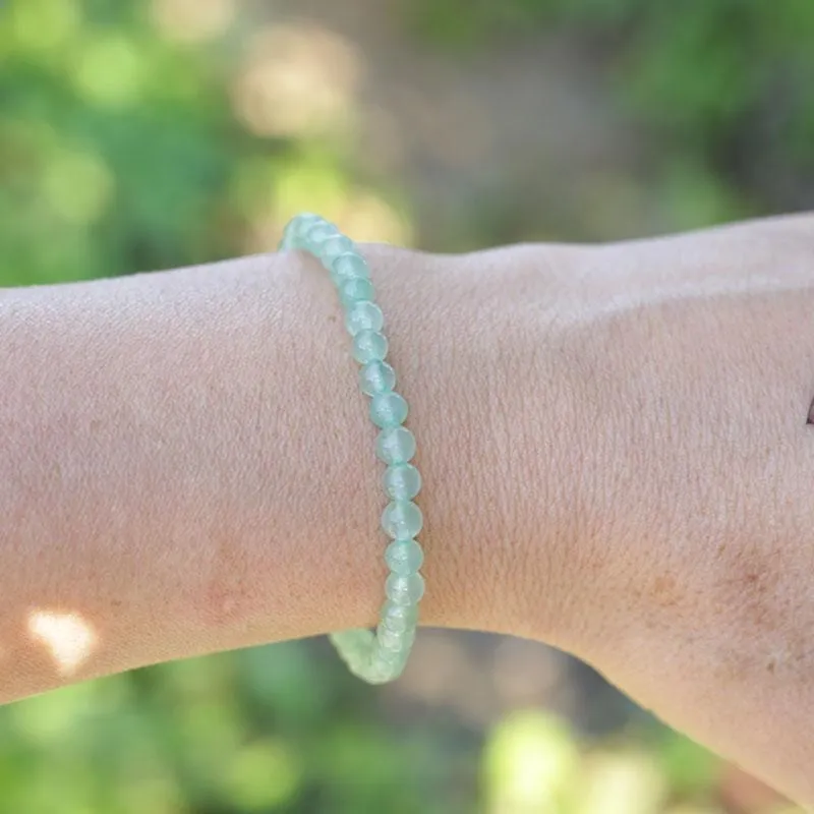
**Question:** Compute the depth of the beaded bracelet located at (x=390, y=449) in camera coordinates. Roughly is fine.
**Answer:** Approximately 24 cm.

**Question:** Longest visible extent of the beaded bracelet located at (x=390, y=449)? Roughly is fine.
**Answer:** Approximately 6 cm.

